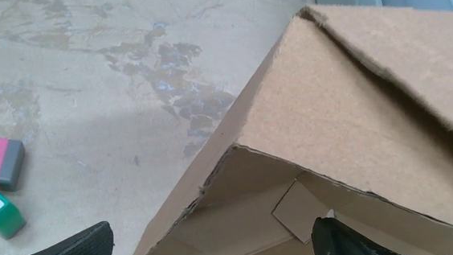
How far from the tips of my gripper is the cardboard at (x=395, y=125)?
a: 17.0 cm b: 1.9 cm c: 8.1 cm d: 3.9 cm
Answer: c
